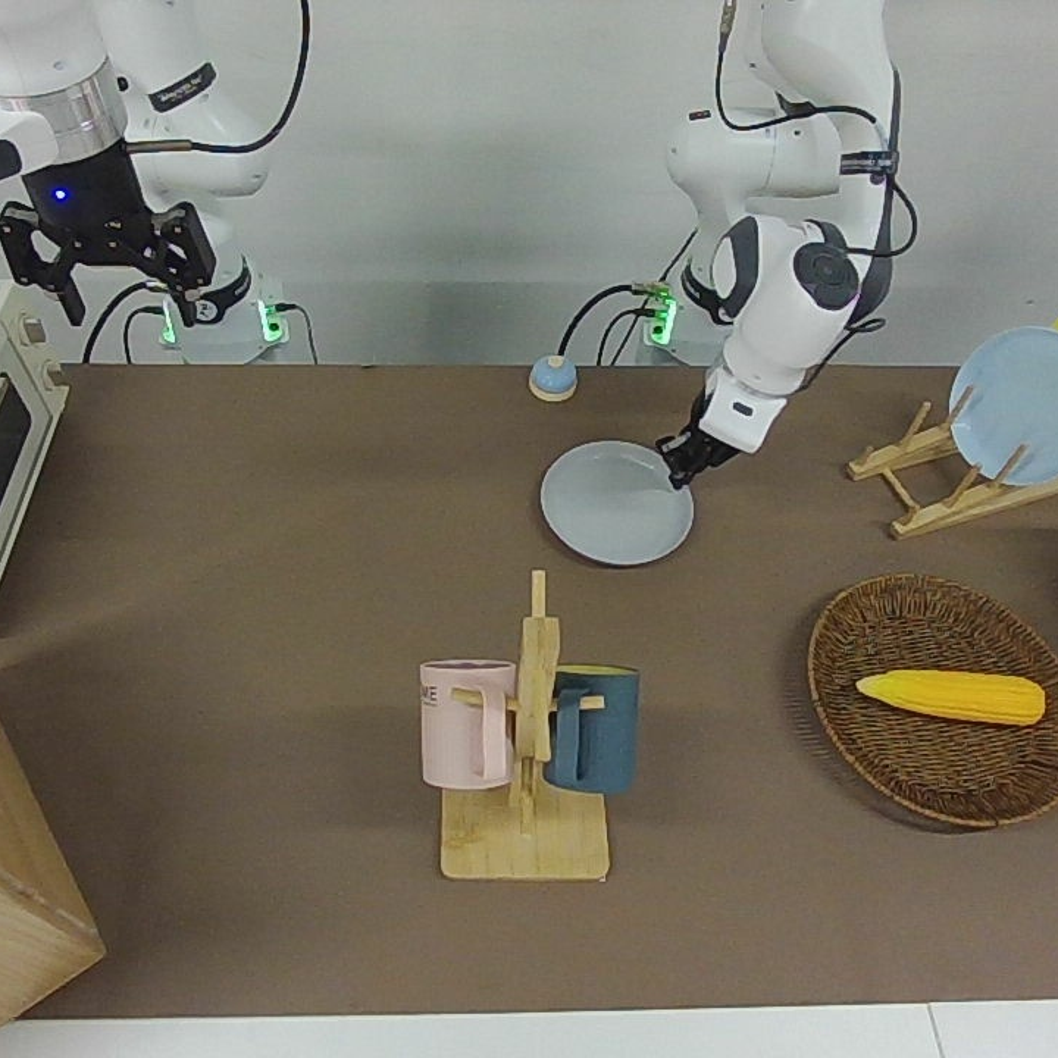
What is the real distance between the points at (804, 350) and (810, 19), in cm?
30.3
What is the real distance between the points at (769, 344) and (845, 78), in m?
0.262
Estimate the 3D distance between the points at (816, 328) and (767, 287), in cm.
6.2
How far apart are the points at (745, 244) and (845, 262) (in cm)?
10.1
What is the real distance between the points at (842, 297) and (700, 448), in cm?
25.5
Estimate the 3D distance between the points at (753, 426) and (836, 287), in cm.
15.7
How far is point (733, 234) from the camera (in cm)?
91.0
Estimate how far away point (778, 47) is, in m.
0.870
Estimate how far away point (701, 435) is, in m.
1.005
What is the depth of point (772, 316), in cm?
85.5
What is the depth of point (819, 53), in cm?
84.7
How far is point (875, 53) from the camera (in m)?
0.853
